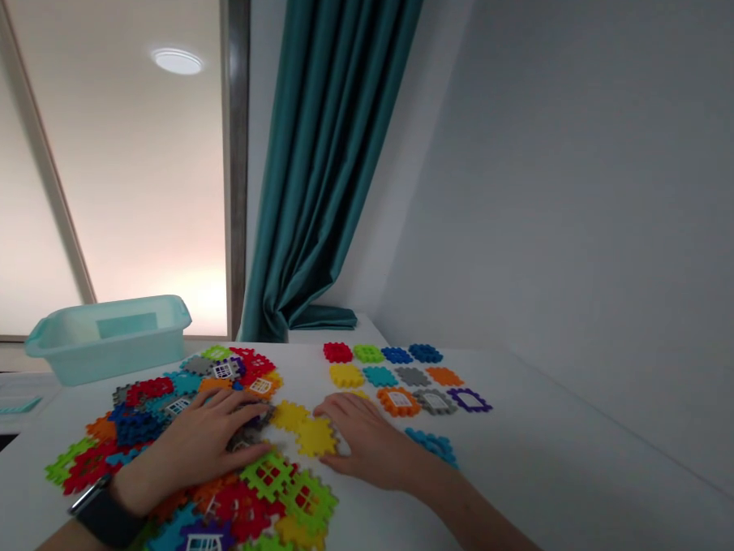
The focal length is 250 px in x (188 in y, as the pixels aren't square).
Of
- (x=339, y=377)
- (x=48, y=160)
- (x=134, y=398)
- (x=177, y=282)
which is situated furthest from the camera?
(x=177, y=282)

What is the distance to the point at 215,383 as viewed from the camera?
0.385m

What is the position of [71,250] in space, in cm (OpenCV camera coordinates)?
(-134.8, -15.1, 80.5)

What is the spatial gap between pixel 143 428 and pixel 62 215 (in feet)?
4.057

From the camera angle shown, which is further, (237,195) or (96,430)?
(237,195)

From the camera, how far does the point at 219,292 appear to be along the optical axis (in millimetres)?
1221

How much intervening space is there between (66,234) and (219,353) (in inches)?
45.22

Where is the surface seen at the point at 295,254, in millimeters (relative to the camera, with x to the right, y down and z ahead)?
(-272, -108, 971)

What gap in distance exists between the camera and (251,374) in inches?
17.45

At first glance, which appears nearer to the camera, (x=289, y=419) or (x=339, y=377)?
(x=289, y=419)

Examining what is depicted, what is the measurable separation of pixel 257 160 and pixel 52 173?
0.820 m

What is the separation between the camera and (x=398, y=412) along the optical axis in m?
0.459

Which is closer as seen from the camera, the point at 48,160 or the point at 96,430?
the point at 96,430

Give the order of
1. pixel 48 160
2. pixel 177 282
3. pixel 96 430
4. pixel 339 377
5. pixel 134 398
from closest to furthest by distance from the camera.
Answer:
1. pixel 96 430
2. pixel 134 398
3. pixel 339 377
4. pixel 48 160
5. pixel 177 282

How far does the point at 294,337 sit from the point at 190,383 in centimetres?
68.2

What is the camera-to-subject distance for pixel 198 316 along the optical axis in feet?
4.029

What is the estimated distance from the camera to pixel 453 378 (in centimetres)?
60.1

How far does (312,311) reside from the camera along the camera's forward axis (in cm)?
116.0

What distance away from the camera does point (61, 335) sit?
0.336 m

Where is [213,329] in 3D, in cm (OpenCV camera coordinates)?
(-87.6, 43.6, 131.1)

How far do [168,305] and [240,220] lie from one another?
608 mm

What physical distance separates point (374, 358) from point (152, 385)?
17.00 inches

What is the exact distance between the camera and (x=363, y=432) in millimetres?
324
